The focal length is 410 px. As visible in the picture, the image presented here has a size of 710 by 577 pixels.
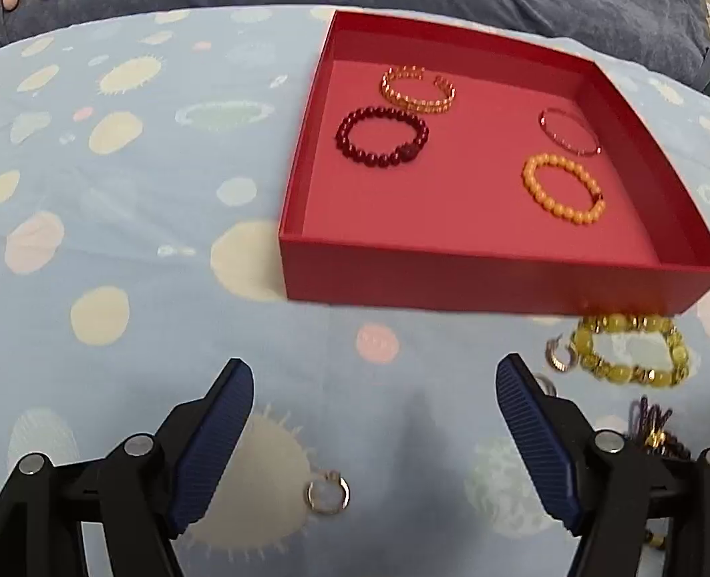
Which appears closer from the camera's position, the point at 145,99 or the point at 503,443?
the point at 503,443

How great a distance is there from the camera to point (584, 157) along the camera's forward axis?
0.908 ft

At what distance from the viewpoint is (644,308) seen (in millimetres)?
191

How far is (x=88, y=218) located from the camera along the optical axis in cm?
20.8

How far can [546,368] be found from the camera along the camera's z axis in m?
0.184

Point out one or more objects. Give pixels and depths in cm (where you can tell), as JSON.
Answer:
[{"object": "orange bead bracelet", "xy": [564, 188]}, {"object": "dark red bead bracelet", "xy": [382, 139]}, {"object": "thin pink bangle", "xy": [569, 131]}, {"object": "gold cuff", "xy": [419, 89], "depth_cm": 29.9}, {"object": "red tray", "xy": [479, 278], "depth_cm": 17.0}, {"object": "yellow bead bracelet", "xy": [632, 358]}]

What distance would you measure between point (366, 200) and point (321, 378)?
0.107m

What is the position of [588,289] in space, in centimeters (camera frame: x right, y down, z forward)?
(11.2, 0.2, 17.6)

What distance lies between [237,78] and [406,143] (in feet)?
0.513

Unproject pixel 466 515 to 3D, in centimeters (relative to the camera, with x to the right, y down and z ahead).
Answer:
(4.4, 9.4, 14.7)

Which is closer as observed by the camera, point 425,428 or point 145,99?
point 425,428

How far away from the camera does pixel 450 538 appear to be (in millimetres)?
141

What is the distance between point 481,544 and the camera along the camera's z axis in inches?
5.51

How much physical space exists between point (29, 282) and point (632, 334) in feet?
1.135

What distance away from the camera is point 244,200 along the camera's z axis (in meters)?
0.224

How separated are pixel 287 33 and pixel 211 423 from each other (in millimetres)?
380

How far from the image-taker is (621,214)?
246 millimetres

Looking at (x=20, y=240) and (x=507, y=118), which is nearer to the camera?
(x=20, y=240)
